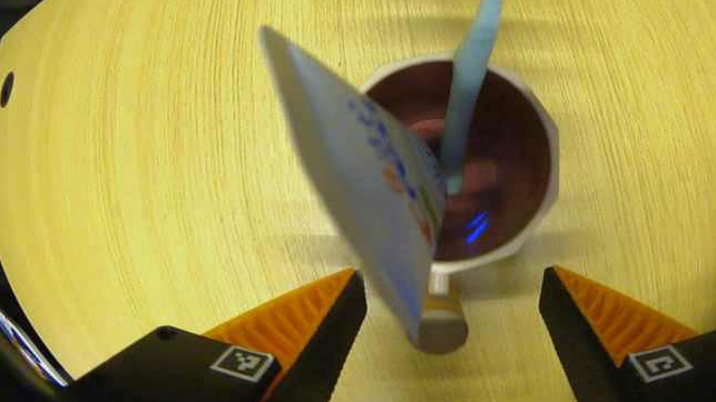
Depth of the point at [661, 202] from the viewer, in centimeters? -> ~21.9 cm.
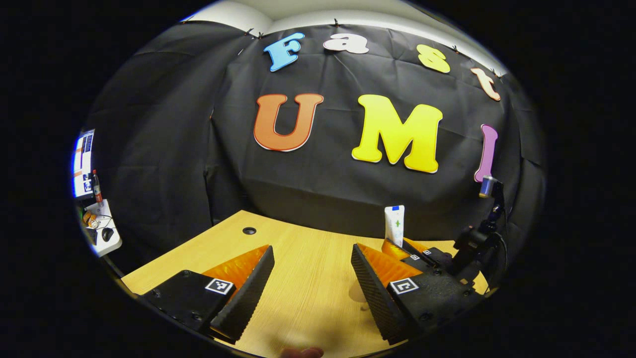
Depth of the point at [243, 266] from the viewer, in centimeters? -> ~9.6 cm.
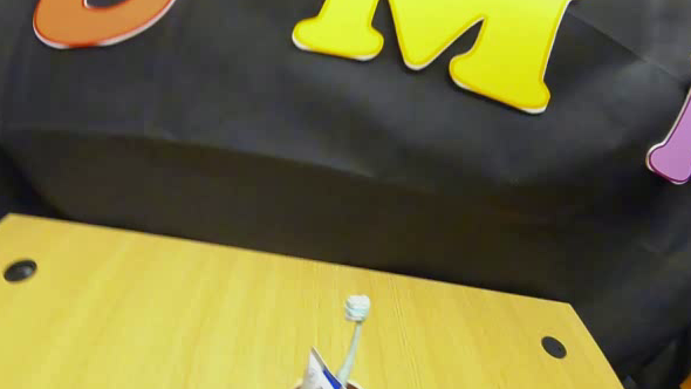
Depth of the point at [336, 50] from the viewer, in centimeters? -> ~50.0 cm.
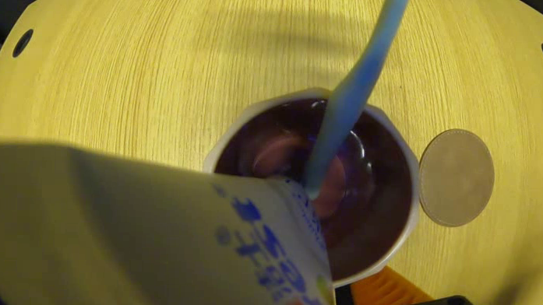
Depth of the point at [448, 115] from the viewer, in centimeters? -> ~21.2 cm.
